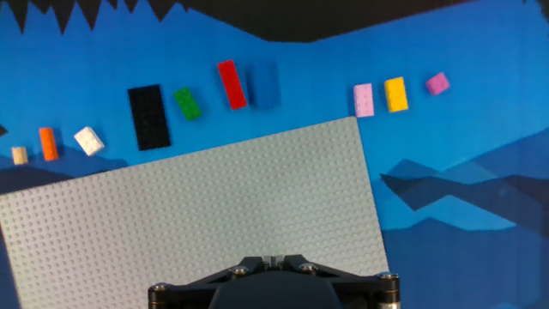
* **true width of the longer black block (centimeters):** 3
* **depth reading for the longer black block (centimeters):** 40
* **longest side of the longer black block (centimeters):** 6
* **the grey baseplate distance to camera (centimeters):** 40
